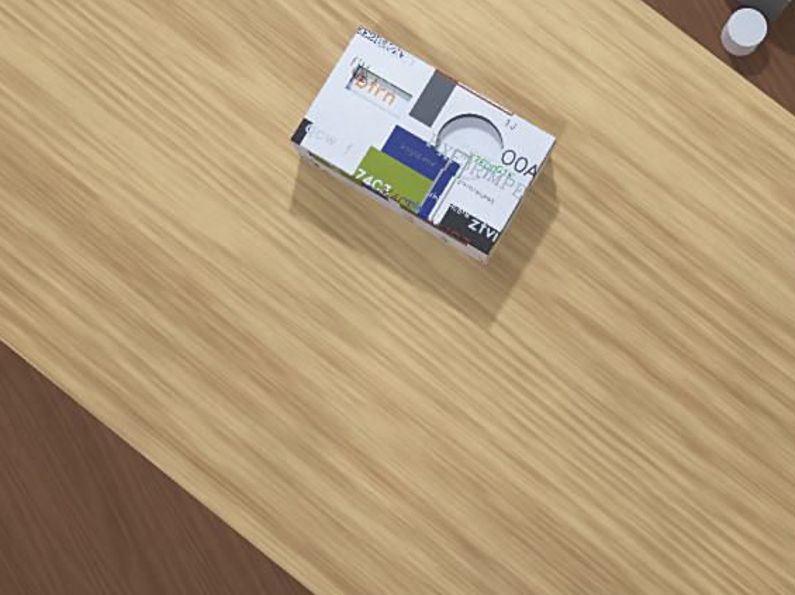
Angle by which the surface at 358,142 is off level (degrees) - 0 deg
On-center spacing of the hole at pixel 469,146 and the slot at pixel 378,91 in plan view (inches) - 2 inches
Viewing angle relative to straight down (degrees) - 6 deg
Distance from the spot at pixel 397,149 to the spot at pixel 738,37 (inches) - 6 inches
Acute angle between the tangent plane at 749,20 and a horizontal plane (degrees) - 0 deg
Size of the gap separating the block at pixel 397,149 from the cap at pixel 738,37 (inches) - 4 inches
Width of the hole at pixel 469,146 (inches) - 1 inch
